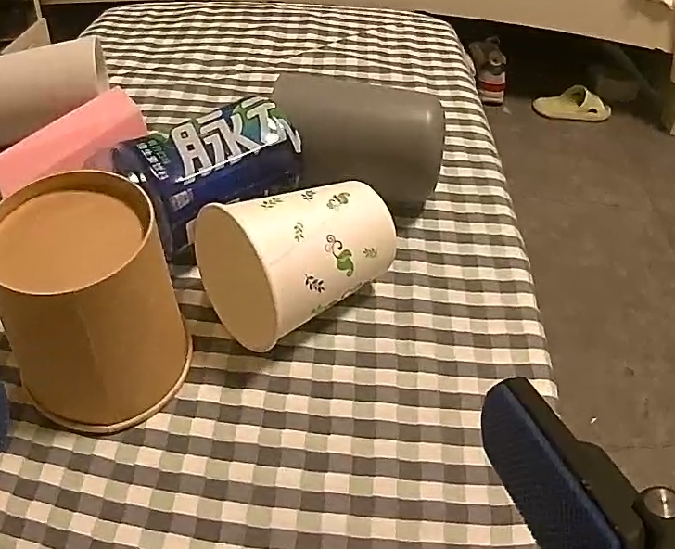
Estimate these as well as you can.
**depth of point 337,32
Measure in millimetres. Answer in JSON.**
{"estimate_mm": 537}

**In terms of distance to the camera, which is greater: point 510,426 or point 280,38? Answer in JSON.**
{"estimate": "point 280,38"}

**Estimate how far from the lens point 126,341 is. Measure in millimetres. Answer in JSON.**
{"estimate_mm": 210}

